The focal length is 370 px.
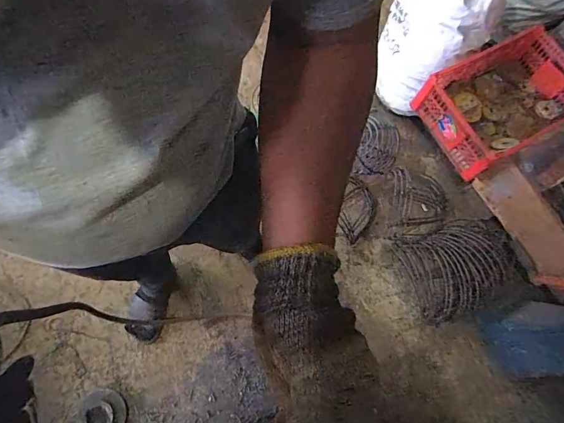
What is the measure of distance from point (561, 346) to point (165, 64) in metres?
1.15

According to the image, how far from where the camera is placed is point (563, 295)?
102.9 cm

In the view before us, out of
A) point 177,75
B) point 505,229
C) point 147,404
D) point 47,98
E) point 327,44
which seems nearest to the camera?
point 47,98

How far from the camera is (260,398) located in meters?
1.05

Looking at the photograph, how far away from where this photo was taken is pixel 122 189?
235 millimetres

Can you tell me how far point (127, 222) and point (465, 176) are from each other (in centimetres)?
115.9

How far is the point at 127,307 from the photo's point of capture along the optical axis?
43.55 inches

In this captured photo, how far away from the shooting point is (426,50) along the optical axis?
1192 mm

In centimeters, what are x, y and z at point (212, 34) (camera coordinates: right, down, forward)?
(-4.1, -10.1, 21.0)

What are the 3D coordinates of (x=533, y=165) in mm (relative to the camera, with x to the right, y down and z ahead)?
(661, -120, 1021)

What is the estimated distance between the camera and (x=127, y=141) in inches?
8.89

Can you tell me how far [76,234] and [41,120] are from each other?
0.283ft

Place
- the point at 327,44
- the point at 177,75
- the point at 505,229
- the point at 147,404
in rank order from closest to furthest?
1. the point at 177,75
2. the point at 327,44
3. the point at 147,404
4. the point at 505,229

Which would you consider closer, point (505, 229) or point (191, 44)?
point (191, 44)

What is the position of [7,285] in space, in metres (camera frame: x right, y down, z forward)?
(-0.856, 0.231, 1.091)

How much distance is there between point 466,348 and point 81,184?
126.5 cm

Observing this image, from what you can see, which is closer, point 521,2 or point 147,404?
point 147,404

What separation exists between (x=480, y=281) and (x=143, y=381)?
1027 millimetres

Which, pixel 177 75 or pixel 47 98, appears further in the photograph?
pixel 177 75

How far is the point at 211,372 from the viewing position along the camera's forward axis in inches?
42.72

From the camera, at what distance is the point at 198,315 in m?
1.13

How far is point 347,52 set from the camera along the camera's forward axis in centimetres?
29.1

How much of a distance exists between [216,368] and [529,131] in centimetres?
120.5
